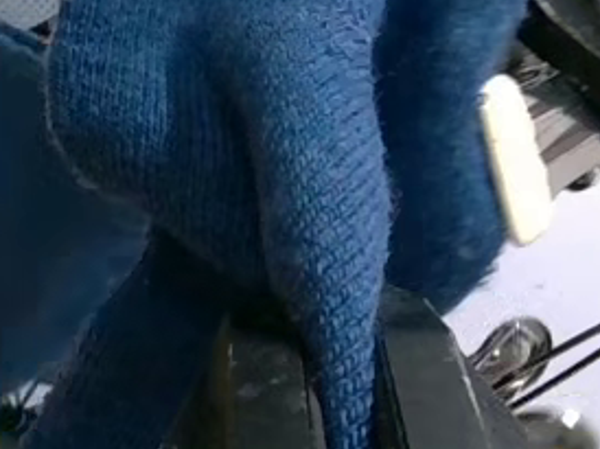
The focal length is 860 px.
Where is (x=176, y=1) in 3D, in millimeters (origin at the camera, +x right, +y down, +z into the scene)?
(-14, -26, 97)

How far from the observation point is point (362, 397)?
0.075 metres

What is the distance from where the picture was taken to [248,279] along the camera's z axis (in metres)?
0.091

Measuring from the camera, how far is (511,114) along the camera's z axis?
0.377 feet

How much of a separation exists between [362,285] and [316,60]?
25 mm

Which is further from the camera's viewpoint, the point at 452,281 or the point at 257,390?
the point at 452,281

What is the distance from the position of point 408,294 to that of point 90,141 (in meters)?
0.037

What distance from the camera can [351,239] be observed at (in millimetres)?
82

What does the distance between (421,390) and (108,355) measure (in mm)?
47

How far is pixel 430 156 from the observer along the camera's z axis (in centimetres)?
10.4

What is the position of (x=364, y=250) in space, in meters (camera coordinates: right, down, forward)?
(0.006, 0.003, 0.082)

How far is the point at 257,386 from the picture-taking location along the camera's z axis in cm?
7.2

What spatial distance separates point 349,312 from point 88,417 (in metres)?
0.042

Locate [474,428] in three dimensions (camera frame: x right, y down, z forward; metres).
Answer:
(0.014, 0.016, 0.070)

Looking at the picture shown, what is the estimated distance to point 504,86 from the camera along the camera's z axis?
0.115 metres

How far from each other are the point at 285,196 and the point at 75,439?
0.145 ft

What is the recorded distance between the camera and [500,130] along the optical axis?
0.111 metres

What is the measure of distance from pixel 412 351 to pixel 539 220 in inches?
1.92

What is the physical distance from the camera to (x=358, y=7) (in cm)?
9.6
